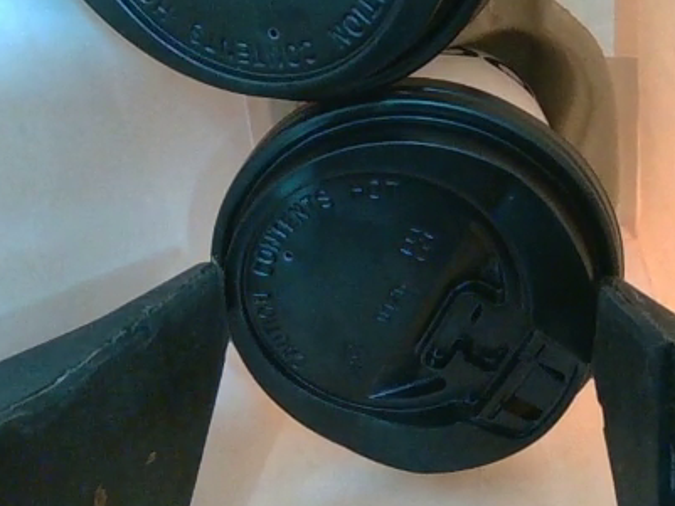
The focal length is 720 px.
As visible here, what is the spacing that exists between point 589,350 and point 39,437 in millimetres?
94

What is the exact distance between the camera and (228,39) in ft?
0.399

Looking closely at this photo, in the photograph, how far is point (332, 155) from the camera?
0.413ft

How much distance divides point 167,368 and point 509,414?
6.5 centimetres

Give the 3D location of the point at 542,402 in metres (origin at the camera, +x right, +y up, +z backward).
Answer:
(0.040, -0.029, -0.140)

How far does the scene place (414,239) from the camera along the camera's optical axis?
129 millimetres

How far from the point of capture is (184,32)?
123 mm

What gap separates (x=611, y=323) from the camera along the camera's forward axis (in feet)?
0.403

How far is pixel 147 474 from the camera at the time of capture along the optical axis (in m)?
0.116

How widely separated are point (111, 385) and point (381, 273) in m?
0.051

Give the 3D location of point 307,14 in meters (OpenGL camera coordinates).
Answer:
(-0.005, 0.039, -0.116)

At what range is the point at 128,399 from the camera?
109 millimetres

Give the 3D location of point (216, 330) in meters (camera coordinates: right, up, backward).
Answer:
(-0.023, -0.015, -0.146)

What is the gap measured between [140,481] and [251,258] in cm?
4.4

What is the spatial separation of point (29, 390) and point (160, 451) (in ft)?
0.113

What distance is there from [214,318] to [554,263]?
6.5cm

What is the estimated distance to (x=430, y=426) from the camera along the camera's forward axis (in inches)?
5.74

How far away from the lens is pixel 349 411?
0.148m
